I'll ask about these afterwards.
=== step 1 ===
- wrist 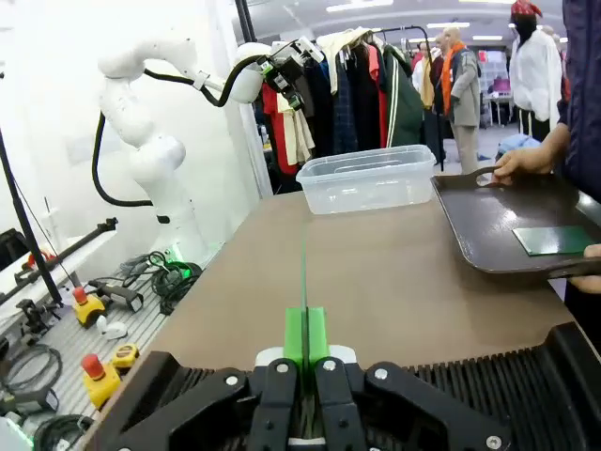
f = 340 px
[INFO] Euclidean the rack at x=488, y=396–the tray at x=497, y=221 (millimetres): 309
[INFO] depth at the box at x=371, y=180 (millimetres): 735
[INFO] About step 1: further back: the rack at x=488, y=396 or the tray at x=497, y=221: tray
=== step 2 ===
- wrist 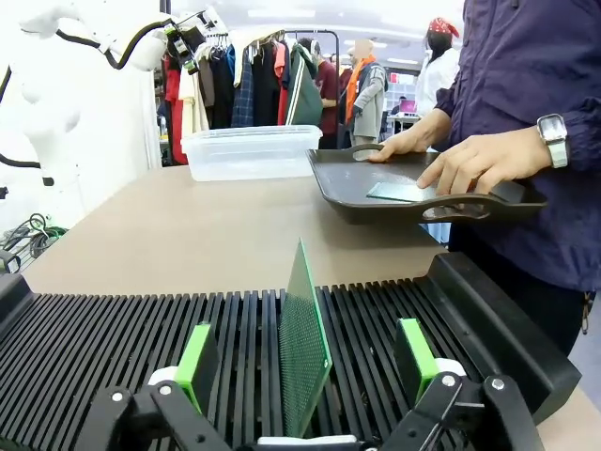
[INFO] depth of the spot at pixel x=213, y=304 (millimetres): 279
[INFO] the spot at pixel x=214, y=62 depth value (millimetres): 1783
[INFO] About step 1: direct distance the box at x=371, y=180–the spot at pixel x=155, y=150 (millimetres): 593
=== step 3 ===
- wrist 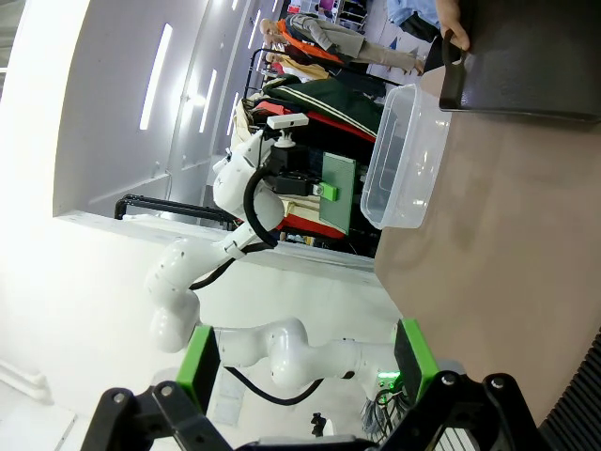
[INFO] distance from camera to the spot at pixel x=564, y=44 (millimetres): 300
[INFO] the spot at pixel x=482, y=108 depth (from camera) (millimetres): 491
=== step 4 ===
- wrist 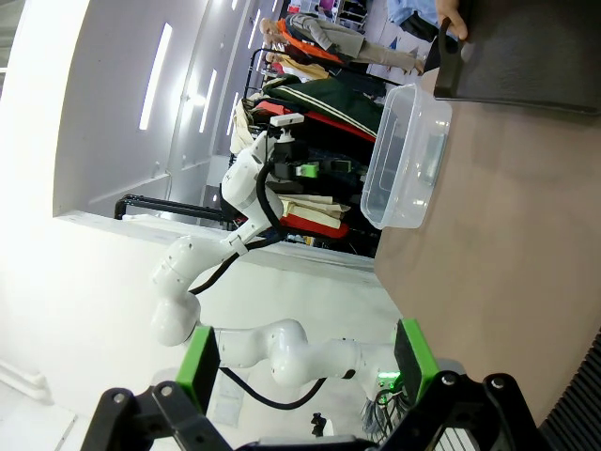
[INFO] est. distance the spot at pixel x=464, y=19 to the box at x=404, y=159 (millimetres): 326
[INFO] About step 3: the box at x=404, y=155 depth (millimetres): 661
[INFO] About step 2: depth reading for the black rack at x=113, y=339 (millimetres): 228
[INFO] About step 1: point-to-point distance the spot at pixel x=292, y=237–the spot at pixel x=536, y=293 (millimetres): 492
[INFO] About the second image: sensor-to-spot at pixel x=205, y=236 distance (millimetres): 466
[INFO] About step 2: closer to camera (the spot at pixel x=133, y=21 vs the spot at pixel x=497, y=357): spot at pixel x=497, y=357
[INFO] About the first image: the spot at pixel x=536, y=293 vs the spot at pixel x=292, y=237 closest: spot at pixel x=536, y=293
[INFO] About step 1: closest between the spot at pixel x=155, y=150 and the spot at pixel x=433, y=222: spot at pixel x=433, y=222
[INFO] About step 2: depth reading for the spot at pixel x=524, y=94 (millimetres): 350
